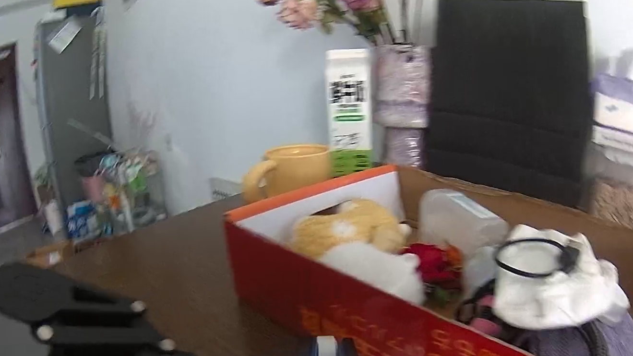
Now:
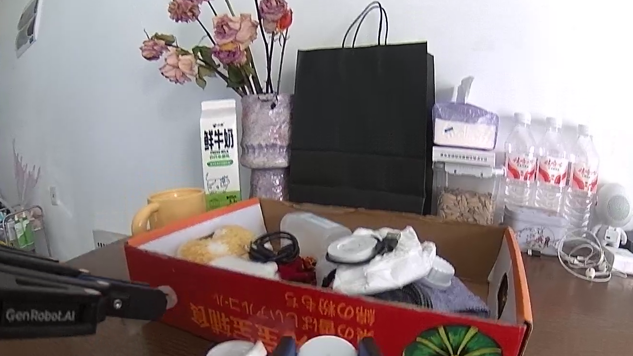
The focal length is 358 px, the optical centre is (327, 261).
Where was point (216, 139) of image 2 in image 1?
[345, 92]
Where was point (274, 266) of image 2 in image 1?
[413, 260]
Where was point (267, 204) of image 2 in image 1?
[405, 173]
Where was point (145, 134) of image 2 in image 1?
[266, 82]
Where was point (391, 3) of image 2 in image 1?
out of view
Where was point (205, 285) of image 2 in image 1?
[322, 289]
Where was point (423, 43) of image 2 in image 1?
[580, 2]
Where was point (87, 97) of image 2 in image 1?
[202, 45]
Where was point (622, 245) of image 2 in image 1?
out of view
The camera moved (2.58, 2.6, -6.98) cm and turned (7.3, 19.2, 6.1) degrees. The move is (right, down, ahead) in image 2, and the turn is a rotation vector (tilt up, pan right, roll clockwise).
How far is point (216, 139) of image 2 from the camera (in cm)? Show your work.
Match in image 1: (345, 92)
Lens distortion: too large to triangulate
Depth by eye ≈ 63.4 cm
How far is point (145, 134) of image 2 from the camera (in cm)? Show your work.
Match in image 1: (266, 82)
Lens distortion: too large to triangulate
Depth by eye ≈ 93.3 cm
